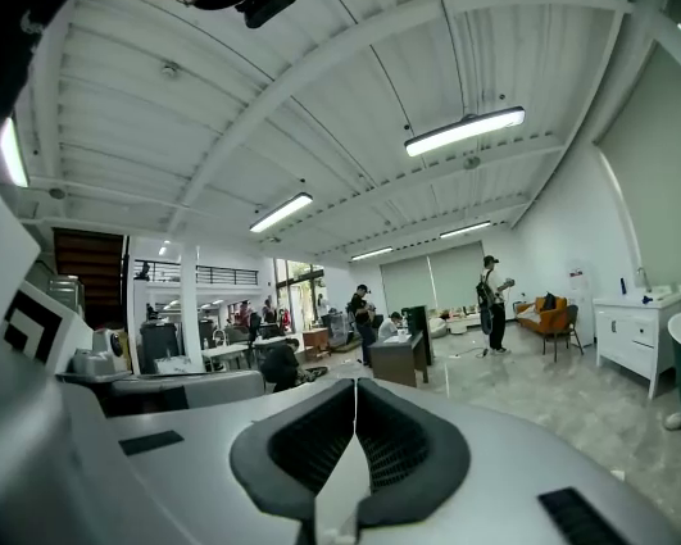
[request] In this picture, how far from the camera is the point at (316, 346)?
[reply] 4.6 meters
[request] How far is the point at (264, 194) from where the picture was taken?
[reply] 2.6 meters
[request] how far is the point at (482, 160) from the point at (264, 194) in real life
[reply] 3.0 meters
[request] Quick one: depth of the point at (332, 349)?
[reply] 5.1 meters
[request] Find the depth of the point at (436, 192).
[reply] 3.0 meters
